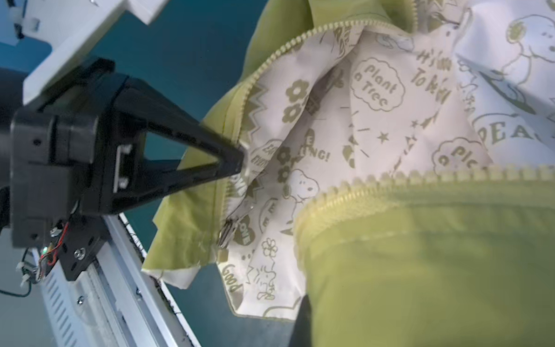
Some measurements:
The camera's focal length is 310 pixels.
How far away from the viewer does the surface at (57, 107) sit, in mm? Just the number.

142

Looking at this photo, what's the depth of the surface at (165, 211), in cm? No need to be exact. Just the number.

22

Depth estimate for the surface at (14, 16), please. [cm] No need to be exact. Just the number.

15

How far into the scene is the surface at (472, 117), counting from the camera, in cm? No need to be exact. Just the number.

19

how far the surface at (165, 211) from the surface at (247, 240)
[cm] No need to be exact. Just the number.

9

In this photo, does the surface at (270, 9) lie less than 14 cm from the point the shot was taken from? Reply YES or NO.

NO

